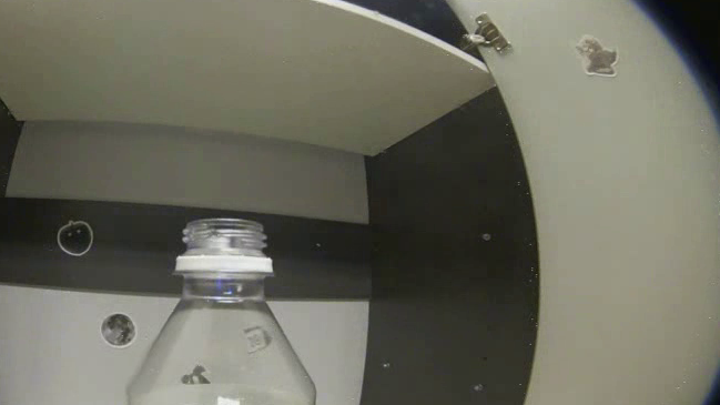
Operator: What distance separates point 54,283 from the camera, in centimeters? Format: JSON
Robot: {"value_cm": 25.9}
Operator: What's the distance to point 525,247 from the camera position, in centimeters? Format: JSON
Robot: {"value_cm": 28.0}
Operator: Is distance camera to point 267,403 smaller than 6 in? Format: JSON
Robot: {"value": true}
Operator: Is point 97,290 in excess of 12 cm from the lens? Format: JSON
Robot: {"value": true}
